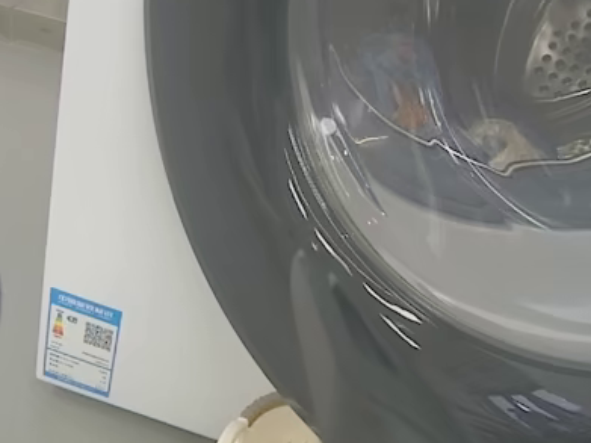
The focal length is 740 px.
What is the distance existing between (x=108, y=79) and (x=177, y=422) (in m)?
0.335

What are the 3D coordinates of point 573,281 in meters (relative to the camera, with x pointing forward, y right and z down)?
(0.563, 0.196, 0.043)

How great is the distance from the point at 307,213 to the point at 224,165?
68 mm

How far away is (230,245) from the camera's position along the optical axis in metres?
0.538

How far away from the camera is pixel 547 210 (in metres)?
0.552

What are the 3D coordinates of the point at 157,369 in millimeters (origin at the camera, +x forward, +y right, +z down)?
(651, -121, 134)

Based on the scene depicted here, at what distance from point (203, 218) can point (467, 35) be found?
215 mm

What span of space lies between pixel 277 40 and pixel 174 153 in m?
0.105

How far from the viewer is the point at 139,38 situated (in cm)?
49.6

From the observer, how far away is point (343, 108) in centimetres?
52.1

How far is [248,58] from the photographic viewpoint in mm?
472

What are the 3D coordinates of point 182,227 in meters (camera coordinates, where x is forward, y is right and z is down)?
(0.571, -0.087, 0.006)

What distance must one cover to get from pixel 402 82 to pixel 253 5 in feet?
0.380

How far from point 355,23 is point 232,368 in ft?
1.013

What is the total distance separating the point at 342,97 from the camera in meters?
0.517

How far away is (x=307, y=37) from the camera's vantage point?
1.626 feet

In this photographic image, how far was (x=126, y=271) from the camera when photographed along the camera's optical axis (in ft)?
1.973

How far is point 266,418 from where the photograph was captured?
0.579 meters
